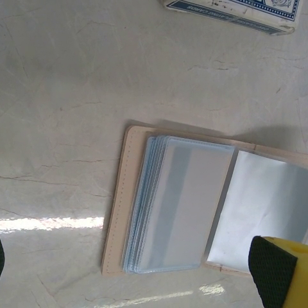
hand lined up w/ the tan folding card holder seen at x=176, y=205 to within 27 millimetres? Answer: No
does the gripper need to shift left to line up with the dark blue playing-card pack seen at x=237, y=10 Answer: No
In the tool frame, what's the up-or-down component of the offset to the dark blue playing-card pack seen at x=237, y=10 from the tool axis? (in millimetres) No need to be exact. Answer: Up: 84 millimetres
